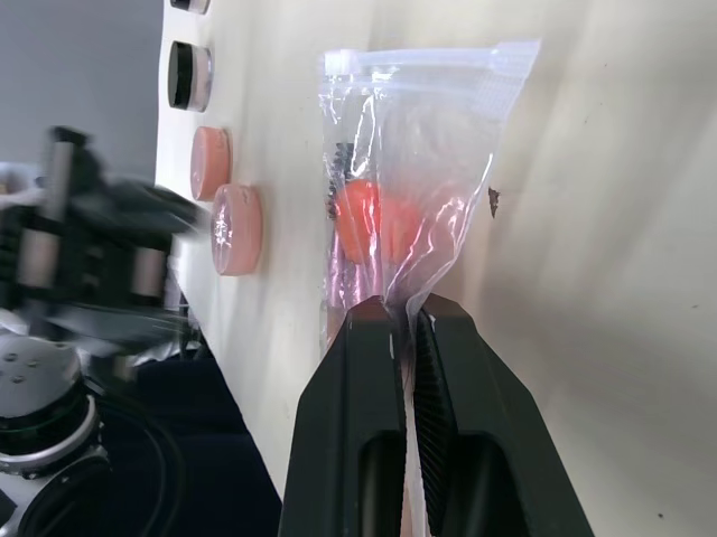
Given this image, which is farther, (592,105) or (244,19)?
(244,19)

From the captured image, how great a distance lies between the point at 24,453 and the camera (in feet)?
0.93

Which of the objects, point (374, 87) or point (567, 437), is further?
point (374, 87)

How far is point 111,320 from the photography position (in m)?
0.17

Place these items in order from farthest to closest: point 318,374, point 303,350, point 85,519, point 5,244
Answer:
point 85,519 → point 303,350 → point 5,244 → point 318,374

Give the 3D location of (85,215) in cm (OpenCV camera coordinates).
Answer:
(-10.2, -1.8, 16.2)

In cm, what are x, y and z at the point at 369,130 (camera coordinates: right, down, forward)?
(0.2, -3.6, 11.9)

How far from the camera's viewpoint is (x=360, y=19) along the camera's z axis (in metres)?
0.16

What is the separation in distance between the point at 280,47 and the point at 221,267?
0.434 ft

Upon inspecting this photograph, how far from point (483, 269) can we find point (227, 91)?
0.889ft

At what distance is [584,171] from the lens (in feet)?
0.29

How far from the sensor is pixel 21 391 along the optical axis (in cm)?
27.9

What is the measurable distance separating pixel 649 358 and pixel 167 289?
0.18 m

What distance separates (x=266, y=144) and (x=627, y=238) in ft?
0.67

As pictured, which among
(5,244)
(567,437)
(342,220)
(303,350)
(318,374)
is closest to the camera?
(318,374)

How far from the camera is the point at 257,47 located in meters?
0.26

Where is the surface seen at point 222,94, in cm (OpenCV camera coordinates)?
(-10.3, -12.6, 32.4)

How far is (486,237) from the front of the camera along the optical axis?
10.5 centimetres

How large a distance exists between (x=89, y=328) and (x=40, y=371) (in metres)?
0.17

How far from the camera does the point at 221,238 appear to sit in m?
0.28

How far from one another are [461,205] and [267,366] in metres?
0.17

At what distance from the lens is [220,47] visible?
12.94 inches

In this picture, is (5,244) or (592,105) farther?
(5,244)
